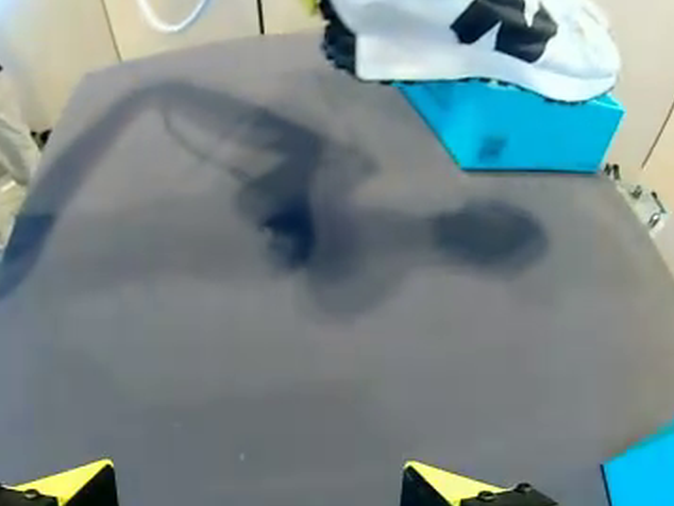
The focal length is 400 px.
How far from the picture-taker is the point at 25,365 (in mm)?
306

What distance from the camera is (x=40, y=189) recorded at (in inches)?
18.95

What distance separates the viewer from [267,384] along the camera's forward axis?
0.33 meters

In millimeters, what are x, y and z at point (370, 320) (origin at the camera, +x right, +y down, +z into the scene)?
(33, 63, 375)

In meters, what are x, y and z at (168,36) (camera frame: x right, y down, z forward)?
(-0.737, -1.093, 1.610)

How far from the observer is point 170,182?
0.49 meters

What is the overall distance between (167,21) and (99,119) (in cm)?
133.5

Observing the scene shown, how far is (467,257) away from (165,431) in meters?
0.36

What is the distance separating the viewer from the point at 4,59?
1402 mm

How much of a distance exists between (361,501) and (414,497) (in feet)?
0.69

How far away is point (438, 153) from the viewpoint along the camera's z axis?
0.56 meters

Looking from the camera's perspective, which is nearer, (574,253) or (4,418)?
(4,418)

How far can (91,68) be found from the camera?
1689 mm

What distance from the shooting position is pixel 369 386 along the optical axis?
33.2 cm

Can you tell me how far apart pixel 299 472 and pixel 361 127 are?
483 millimetres

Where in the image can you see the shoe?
(459,8)

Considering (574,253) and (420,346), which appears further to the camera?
(574,253)

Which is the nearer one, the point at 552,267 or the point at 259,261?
the point at 259,261
